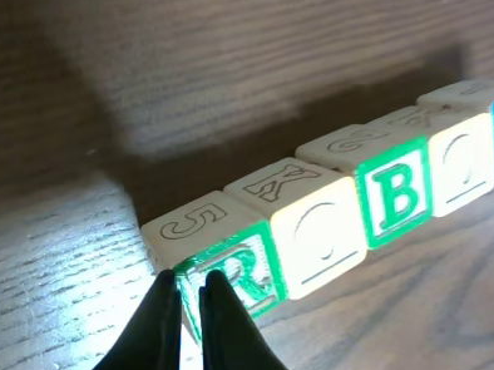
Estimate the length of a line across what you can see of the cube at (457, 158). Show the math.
Physical size ≈ 3.6 cm
Edge pixels: (419, 107), (482, 193)
Size in pixels = √((482 − 419)² + (193 − 107)²) = 107 px
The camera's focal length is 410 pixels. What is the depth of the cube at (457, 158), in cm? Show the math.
Distance = focal length × physical size / size in pixels = 410 × 3.6 / 107 = 13.8 cm
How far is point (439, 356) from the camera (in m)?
0.198
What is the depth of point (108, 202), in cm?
12.3
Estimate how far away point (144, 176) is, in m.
0.125
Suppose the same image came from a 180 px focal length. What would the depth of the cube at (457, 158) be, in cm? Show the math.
Distance = focal length × physical size / size in pixels = 180 × 3.6 / 107 = 6.1 cm
